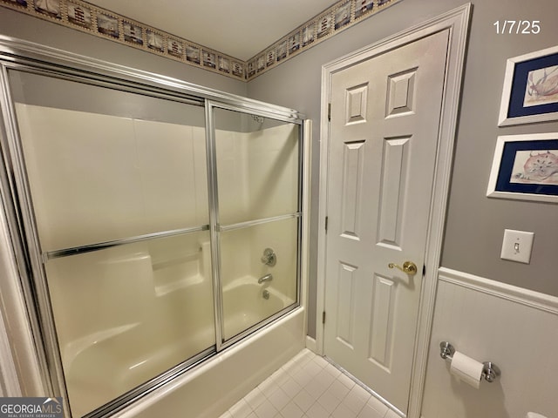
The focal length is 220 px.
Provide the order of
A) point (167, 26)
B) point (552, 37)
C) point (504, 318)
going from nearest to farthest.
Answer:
1. point (552, 37)
2. point (504, 318)
3. point (167, 26)

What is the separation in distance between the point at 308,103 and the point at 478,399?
1900 mm

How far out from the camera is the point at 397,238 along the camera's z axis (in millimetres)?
1214

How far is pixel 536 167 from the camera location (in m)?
0.81

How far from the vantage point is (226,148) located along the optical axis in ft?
5.88

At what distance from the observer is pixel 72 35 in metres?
1.27

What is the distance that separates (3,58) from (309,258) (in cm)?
177

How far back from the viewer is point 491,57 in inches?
34.1

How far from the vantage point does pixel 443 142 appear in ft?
3.28

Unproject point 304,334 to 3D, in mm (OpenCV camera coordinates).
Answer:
(215, 1054, 1817)

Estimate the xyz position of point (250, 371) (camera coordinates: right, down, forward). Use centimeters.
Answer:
(-19, 109, 146)

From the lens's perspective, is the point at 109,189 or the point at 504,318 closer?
the point at 504,318

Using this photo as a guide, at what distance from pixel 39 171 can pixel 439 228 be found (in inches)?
83.6

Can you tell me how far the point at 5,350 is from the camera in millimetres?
590

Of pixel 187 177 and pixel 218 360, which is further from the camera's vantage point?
pixel 187 177

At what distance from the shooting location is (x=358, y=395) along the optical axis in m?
1.43

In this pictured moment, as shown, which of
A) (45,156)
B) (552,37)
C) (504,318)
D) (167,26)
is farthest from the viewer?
(167,26)

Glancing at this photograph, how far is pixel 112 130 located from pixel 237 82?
1.11 metres

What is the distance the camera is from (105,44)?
137 cm

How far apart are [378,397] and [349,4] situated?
7.92 ft

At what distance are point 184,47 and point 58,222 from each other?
4.87 feet

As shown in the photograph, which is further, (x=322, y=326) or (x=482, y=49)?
(x=322, y=326)

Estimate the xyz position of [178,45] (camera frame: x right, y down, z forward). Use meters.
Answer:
(-0.75, -1.22, 1.63)
